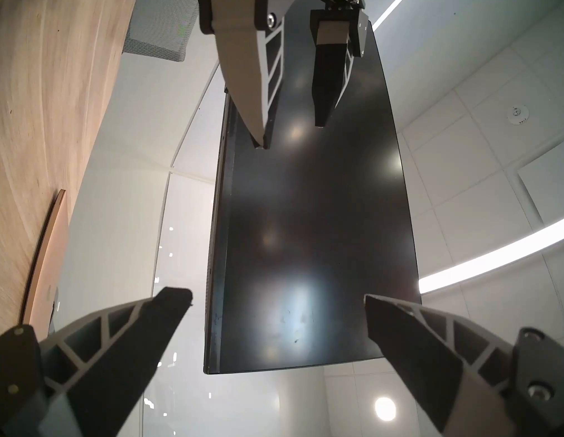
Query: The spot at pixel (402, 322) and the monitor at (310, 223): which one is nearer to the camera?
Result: the spot at pixel (402, 322)
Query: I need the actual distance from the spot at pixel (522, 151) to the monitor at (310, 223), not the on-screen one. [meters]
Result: approx. 2.156m
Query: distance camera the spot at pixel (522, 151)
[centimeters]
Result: approx. 167.5cm
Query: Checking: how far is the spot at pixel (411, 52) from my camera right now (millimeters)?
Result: approx. 1944mm
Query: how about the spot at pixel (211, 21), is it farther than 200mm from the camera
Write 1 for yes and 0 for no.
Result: 0
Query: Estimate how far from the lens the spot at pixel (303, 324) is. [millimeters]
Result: approx. 329mm
